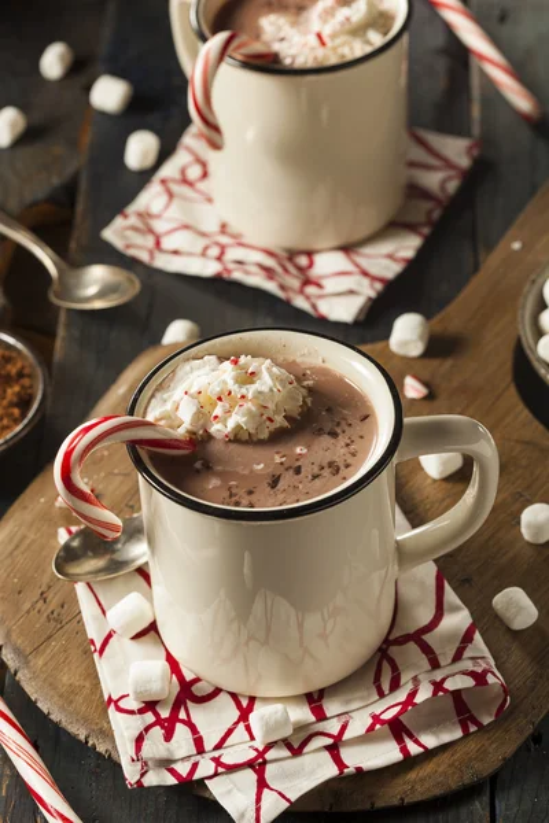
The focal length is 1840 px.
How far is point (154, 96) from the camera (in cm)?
87.6
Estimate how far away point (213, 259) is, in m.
0.778
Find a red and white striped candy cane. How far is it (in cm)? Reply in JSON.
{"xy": [106, 438], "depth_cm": 53.8}
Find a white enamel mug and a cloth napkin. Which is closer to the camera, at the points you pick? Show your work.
White enamel mug: at (305, 549), depth ≈ 54.2 cm
Cloth napkin: at (277, 272), depth ≈ 77.0 cm
Comparison: 54.2 < 77.0
Closer to the camera: white enamel mug
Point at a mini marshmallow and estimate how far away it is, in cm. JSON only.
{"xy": [131, 615], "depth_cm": 60.2}
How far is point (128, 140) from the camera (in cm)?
84.1
